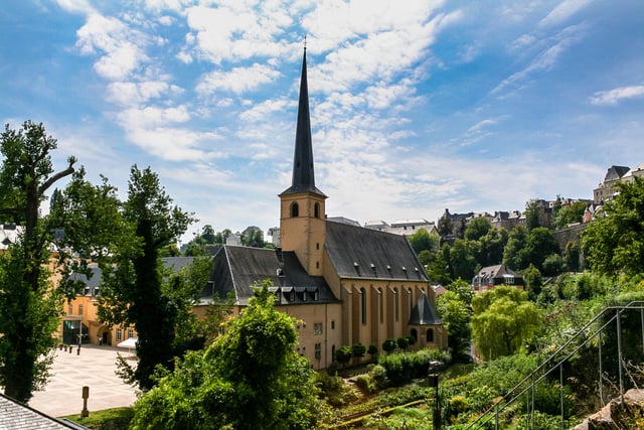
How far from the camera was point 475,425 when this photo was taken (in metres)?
17.4

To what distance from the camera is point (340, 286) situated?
45.9m

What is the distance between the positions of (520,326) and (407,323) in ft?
57.3

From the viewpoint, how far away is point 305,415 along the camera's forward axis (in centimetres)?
1351

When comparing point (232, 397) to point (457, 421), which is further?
point (457, 421)

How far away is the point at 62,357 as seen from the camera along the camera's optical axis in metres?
44.5

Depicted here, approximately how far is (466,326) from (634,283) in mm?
35344

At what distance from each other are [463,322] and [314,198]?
948 inches

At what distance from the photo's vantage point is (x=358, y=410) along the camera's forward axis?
93.3 ft

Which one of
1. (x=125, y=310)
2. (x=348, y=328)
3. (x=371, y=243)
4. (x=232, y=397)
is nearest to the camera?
(x=232, y=397)

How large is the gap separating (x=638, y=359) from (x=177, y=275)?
20159mm

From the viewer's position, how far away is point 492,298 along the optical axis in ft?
153

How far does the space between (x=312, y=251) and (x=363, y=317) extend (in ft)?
27.2

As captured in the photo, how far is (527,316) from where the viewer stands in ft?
125

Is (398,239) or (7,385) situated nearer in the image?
(7,385)

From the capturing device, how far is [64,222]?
2177 centimetres

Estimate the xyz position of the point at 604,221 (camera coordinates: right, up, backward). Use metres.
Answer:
(14.38, -0.31, -26.41)

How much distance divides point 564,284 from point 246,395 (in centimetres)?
7407

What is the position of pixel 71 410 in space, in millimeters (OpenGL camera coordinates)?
(-12118, -9460, -25125)

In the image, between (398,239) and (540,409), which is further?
(398,239)

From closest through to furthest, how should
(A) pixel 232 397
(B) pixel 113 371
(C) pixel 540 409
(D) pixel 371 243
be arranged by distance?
(A) pixel 232 397, (C) pixel 540 409, (B) pixel 113 371, (D) pixel 371 243

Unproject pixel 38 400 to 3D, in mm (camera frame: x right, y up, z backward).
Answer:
(-15050, -9837, -27547)

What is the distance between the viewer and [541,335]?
2455 cm
